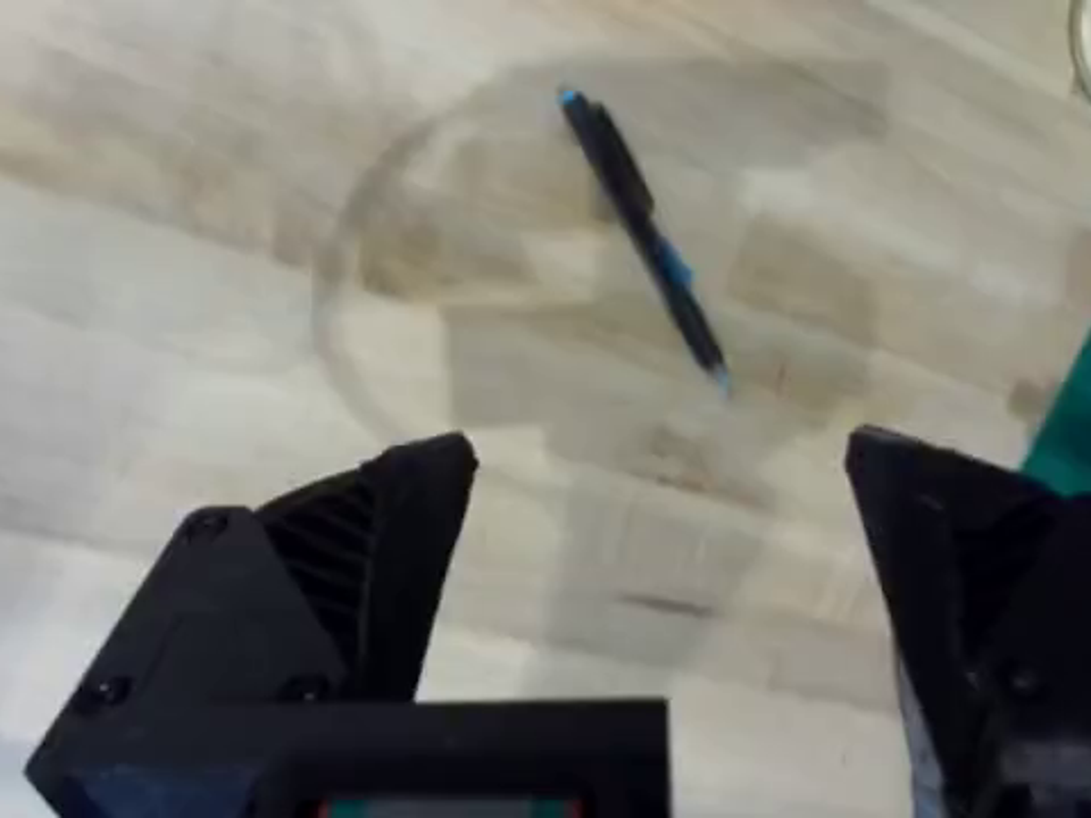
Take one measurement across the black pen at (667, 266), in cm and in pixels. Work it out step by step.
Physical size ≈ 14.5 cm
Opposite edges: (574, 90), (731, 388)
Size in the image = √((731 − 574)² + (388 − 90)²) = 337 px
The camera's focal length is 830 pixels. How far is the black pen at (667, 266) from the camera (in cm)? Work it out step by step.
Depth = focal length × physical size ÷ size in the image = 830 × 14.5 ÷ 337 = 35.7 cm
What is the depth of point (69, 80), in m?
0.30
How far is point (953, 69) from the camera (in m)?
0.37
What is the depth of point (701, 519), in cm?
39.9
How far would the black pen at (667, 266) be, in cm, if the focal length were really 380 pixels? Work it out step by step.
Depth = focal length × physical size ÷ size in the image = 380 × 14.5 ÷ 337 = 16.4 cm
